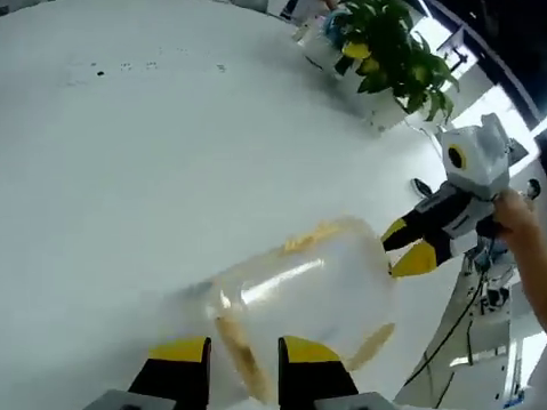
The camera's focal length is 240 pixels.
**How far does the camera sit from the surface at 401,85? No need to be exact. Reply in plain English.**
It's 452 millimetres away.

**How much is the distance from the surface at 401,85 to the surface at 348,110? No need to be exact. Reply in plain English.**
Estimated: 162 millimetres.

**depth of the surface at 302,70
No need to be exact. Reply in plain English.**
Roughly 563 millimetres from the viewpoint.

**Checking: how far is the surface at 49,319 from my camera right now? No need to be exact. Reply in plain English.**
Roughly 110 millimetres from the viewpoint.

